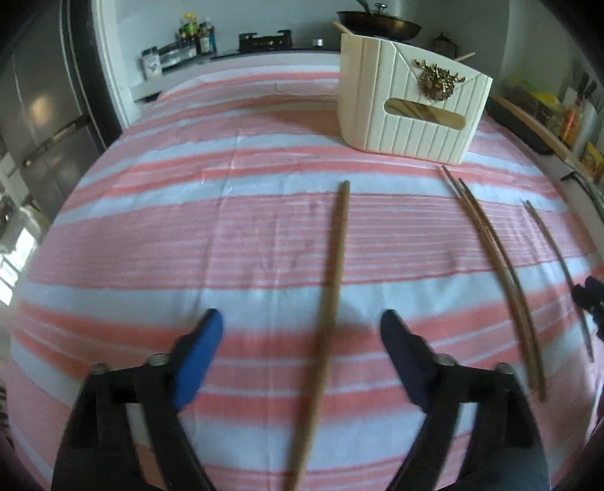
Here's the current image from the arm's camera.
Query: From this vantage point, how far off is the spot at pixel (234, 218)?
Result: Its depth is about 17.2 cm.
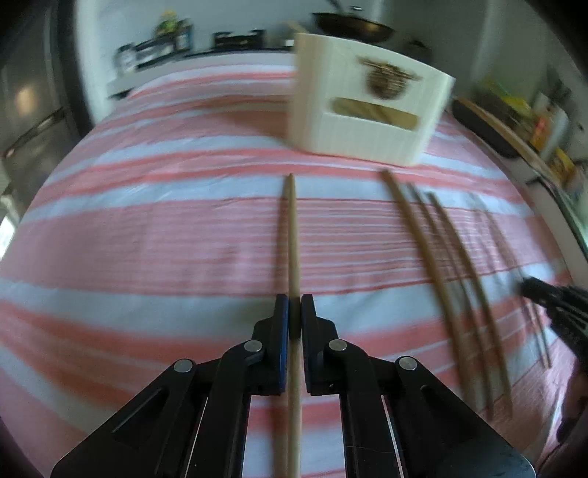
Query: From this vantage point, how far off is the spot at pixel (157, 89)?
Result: Its depth is about 38.8 cm.
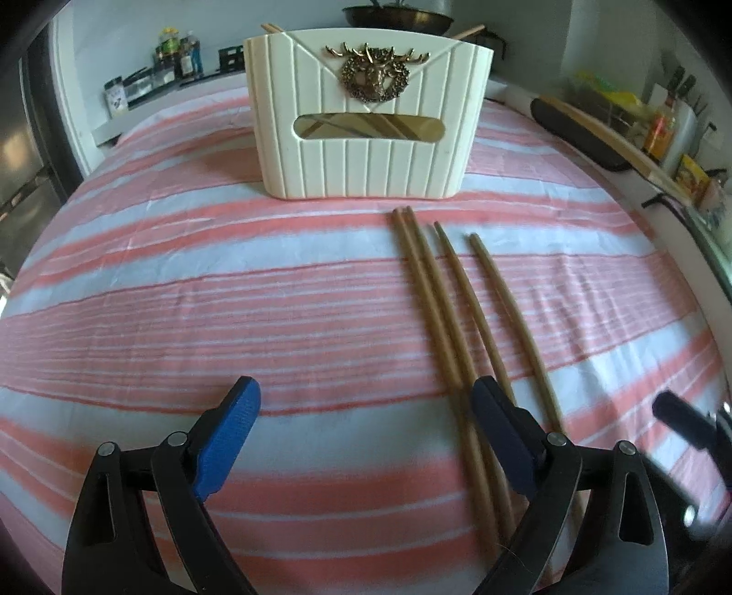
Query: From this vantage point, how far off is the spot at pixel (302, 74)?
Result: Its depth is about 12.0 cm.
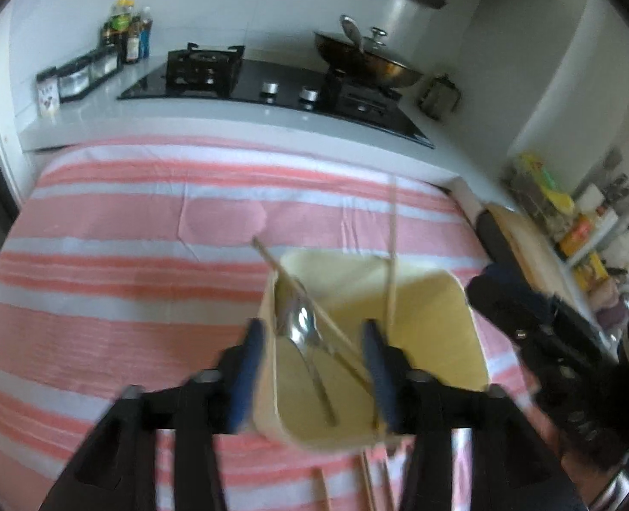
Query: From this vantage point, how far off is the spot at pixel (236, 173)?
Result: Its depth is about 38.8 cm.
